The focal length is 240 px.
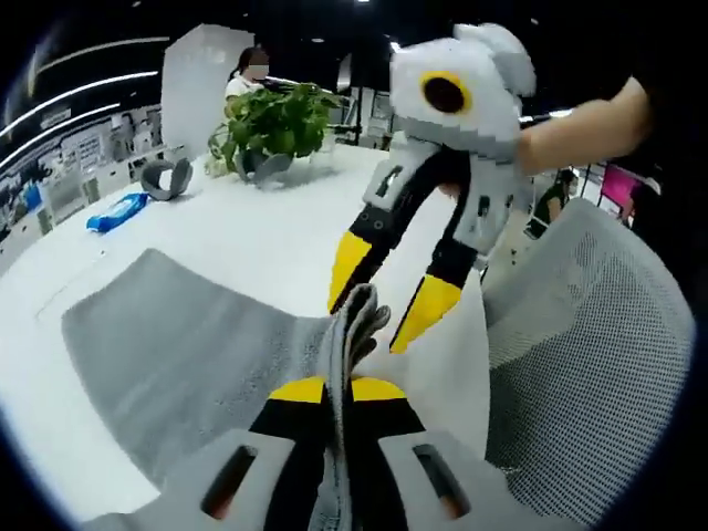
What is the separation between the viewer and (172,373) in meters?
0.139

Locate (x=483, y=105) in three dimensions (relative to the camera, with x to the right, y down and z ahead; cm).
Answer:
(7.0, -8.2, 8.0)

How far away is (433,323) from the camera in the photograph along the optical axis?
0.372 feet

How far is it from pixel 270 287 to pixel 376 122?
6743 mm

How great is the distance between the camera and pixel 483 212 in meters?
0.111

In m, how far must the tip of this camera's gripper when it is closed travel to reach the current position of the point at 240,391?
0.087

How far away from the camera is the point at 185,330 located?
177mm

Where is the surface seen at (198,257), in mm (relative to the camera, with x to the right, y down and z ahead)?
(-199, -16, 273)

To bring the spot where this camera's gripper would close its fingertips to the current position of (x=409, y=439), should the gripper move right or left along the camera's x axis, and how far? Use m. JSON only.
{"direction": "right", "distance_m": 0.021}

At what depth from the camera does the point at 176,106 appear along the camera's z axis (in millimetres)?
2070

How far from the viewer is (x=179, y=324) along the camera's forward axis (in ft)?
0.593

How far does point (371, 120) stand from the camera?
5.497 meters

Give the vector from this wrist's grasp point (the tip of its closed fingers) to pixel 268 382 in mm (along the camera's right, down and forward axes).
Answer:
(-56, 35, 32)

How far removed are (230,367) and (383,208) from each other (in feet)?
0.536

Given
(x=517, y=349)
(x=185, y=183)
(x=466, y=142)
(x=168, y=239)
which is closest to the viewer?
(x=466, y=142)

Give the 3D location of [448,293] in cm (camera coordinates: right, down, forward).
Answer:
(5.3, 1.3, 11.1)

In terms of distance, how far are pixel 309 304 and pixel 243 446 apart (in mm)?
185

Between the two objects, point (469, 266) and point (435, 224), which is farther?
point (435, 224)

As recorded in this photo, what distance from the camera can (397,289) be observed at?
0.270m

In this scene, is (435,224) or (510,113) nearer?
(510,113)

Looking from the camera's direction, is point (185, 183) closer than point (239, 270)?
No

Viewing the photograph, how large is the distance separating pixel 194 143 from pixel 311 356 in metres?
3.446

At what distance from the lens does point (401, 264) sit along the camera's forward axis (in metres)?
0.314

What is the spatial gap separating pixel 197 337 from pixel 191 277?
9.7 centimetres

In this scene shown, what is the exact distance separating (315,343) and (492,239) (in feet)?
0.515

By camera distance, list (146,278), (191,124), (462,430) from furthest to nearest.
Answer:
(191,124) → (146,278) → (462,430)

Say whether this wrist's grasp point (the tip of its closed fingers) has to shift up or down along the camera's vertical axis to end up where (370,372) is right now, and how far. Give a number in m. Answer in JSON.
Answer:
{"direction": "down", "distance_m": 0.033}
